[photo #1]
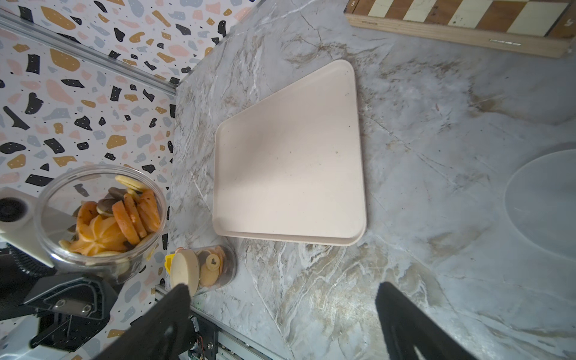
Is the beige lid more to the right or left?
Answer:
left
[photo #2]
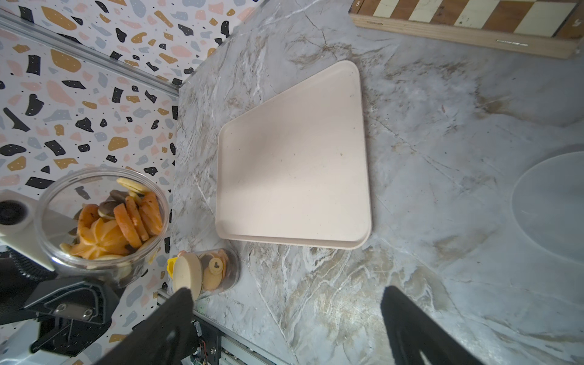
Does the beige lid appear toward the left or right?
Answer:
left
